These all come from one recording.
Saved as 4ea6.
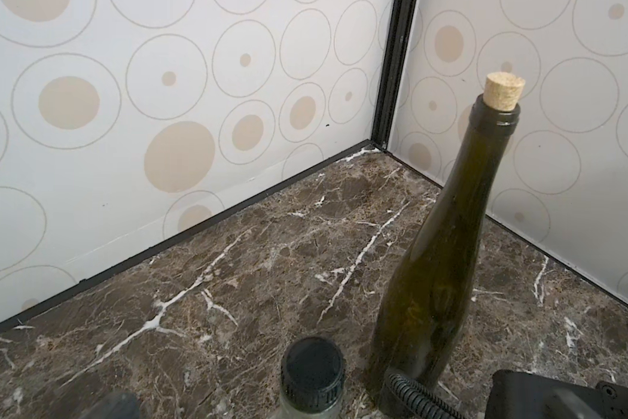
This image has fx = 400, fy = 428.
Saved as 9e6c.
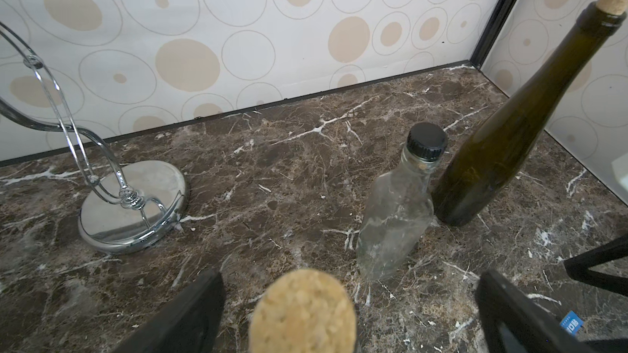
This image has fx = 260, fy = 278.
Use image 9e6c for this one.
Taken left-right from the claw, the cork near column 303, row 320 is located 0.4 inches to the left.
